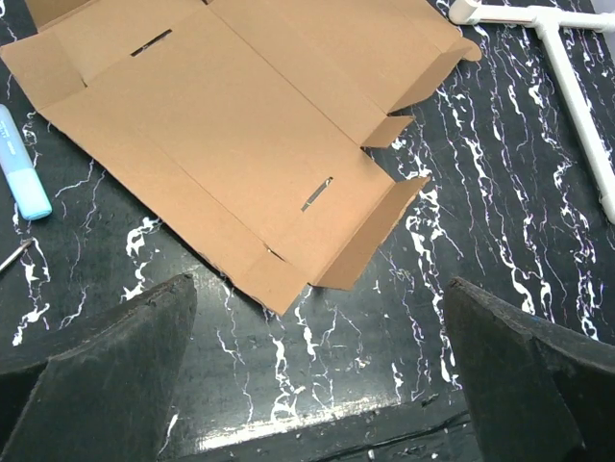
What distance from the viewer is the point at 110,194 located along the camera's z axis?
1.383 feet

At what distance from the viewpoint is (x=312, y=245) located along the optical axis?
47.2cm

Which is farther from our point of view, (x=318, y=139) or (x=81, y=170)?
(x=318, y=139)

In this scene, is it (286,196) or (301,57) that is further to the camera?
(301,57)

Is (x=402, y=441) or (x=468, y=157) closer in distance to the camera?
(x=402, y=441)

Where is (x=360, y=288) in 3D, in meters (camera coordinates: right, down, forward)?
(0.062, 0.066, 0.477)

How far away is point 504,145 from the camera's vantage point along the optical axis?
614 mm

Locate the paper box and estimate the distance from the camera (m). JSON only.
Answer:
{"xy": [214, 135], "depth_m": 0.474}

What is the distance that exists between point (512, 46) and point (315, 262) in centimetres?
53.1

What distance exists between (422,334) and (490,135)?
0.325 m

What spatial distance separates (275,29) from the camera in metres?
0.540

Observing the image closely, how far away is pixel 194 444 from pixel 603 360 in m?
0.390

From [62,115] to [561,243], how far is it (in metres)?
0.658

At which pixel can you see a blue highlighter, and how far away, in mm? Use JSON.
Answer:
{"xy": [14, 164], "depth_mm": 388}

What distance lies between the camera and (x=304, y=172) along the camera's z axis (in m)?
0.496

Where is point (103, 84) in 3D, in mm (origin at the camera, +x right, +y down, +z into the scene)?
(-216, -156, 449)

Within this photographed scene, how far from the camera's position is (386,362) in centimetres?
46.2

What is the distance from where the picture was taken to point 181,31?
1.630ft

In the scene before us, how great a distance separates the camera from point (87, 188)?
16.42 inches
